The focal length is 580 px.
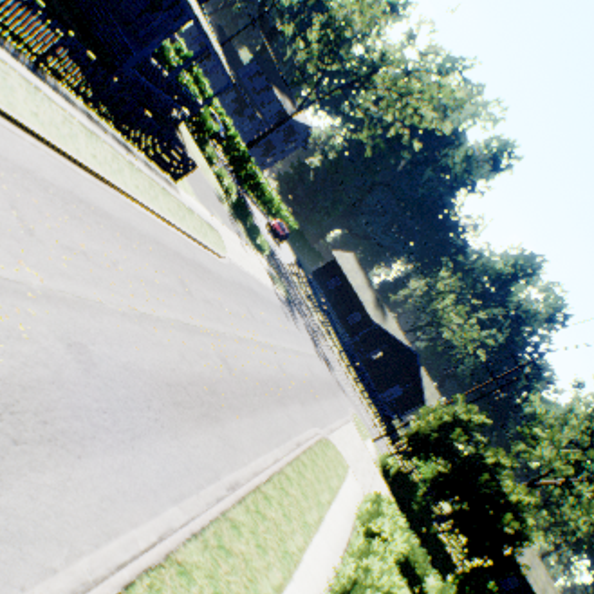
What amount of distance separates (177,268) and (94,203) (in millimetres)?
4367

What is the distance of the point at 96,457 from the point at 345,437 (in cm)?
2397

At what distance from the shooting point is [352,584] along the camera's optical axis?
13.6 meters

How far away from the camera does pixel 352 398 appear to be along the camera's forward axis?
4618 centimetres

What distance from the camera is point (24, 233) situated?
9281 mm

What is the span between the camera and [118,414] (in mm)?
8827

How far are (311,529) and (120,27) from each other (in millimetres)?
26475

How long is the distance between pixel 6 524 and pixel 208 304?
534 inches

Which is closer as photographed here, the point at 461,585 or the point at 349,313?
the point at 461,585

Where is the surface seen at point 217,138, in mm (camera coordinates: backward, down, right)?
(-56593, -14986, -7959)

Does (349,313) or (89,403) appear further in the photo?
(349,313)

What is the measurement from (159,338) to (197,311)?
173 inches

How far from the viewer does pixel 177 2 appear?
115 feet

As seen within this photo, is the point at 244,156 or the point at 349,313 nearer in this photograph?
the point at 244,156

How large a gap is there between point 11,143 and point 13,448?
23.7 ft

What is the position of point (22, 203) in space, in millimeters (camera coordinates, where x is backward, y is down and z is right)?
(-9890, -1666, -4912)

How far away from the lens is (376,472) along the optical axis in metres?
34.7

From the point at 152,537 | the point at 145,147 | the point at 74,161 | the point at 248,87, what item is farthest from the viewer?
the point at 248,87

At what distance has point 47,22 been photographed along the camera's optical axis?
47.6 feet

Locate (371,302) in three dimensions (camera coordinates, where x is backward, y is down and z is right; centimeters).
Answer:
(-7317, 101, 854)

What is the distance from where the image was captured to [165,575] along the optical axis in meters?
7.30

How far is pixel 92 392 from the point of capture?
8.44 metres

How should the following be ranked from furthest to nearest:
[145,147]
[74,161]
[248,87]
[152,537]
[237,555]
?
[248,87], [145,147], [74,161], [237,555], [152,537]
